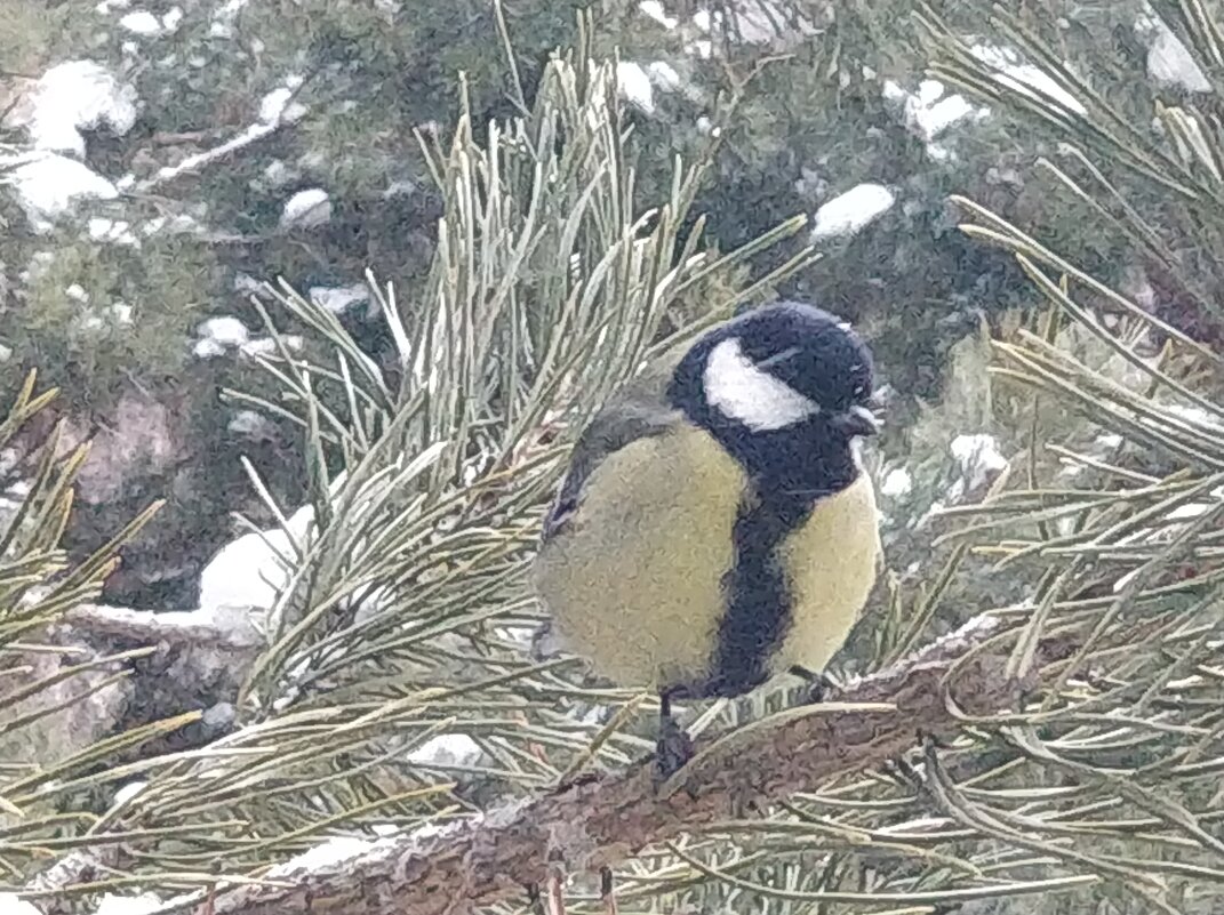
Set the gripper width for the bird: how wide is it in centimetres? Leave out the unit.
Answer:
6.4
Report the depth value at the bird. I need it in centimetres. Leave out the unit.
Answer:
47.7
